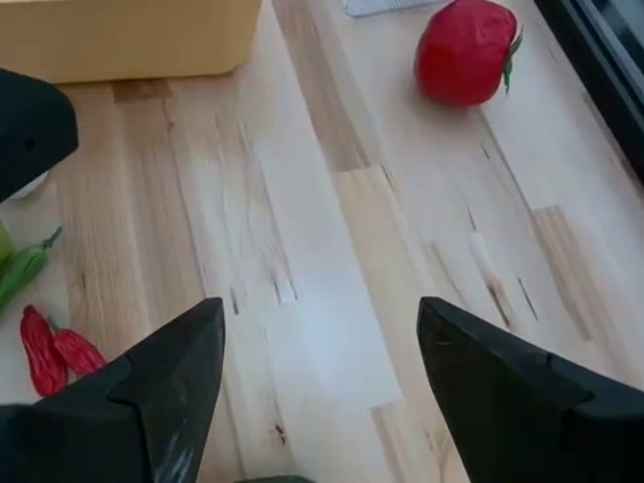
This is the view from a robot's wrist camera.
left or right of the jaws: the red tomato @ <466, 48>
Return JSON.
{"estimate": "right"}
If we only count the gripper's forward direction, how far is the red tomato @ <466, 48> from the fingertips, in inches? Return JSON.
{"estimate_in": 8.2}
